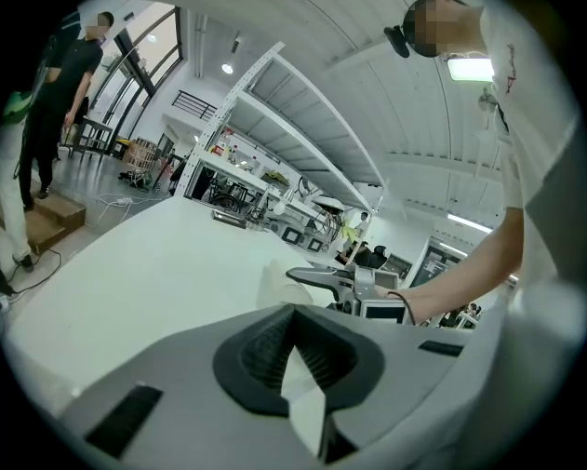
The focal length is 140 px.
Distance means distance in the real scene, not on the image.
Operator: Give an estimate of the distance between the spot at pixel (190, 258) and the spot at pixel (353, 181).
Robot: The distance separating the spot at pixel (190, 258) and the spot at pixel (353, 181) is roughly 231 cm.
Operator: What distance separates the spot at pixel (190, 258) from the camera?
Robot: From the lens, the spot at pixel (190, 258) is about 22 cm away.
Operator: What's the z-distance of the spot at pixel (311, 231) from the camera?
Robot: The camera is separated from the spot at pixel (311, 231) by 146 cm.
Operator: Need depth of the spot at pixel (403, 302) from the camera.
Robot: The distance between the lens and the spot at pixel (403, 302) is 12 cm.
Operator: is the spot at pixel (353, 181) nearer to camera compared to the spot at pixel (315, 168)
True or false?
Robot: false
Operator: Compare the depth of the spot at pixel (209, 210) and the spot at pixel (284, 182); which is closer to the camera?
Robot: Looking at the spot at pixel (209, 210) and the spot at pixel (284, 182), what sits nearer the lens is the spot at pixel (209, 210).
